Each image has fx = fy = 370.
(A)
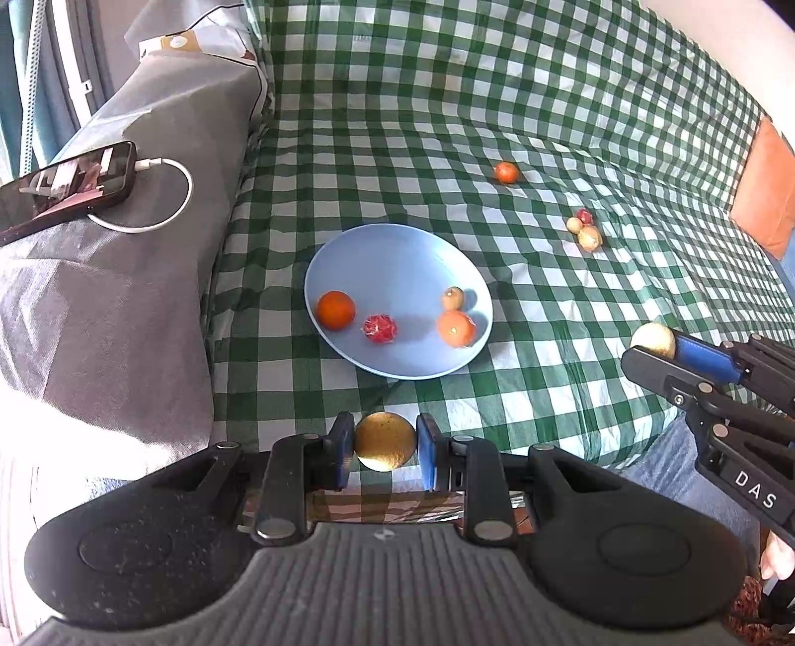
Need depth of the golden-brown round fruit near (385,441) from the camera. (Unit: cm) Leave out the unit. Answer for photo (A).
13.3
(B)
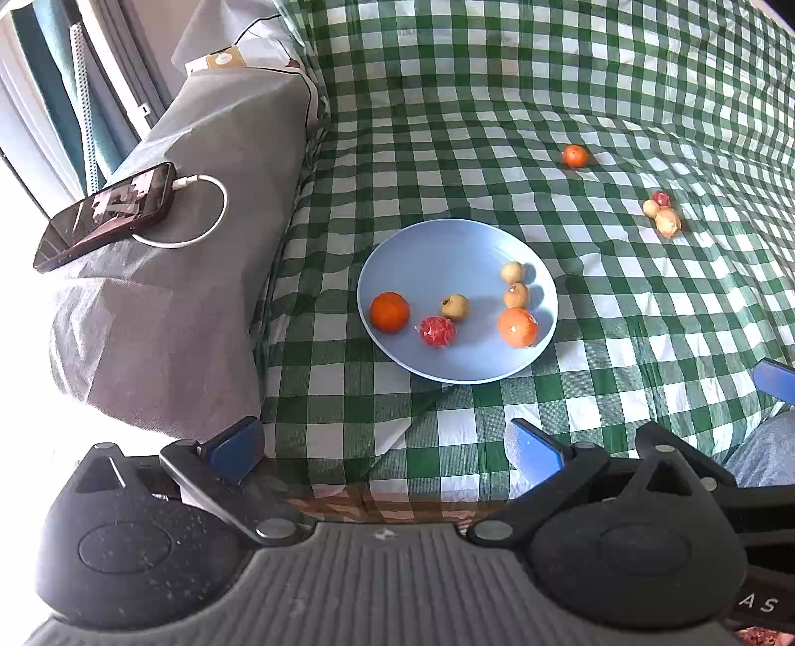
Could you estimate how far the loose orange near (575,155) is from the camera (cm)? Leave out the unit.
44.7
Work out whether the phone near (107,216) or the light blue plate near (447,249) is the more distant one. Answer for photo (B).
light blue plate
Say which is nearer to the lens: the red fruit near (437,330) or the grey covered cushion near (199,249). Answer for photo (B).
grey covered cushion
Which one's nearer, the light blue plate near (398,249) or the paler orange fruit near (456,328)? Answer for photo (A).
paler orange fruit
